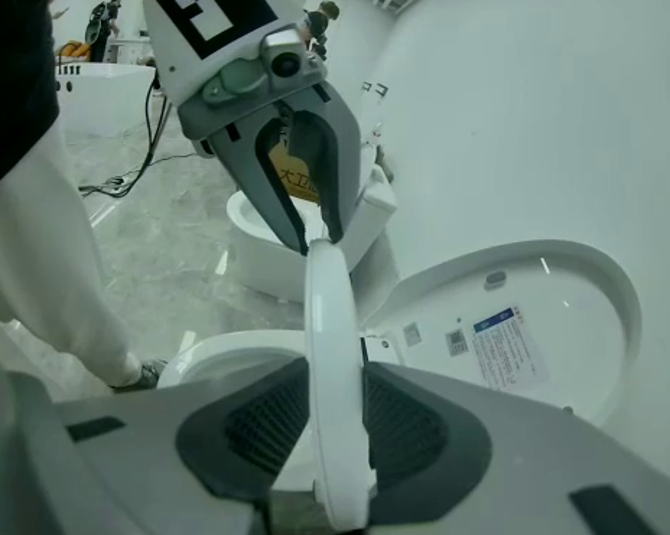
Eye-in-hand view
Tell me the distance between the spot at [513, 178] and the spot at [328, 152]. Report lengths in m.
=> about 0.573 m
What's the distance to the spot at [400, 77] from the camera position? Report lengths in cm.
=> about 144.3 cm
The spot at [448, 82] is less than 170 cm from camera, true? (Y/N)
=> Y
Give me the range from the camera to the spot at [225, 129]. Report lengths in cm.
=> about 11.9 cm
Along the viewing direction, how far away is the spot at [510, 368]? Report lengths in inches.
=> about 11.7 in
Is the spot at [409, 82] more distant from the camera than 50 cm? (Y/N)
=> Y
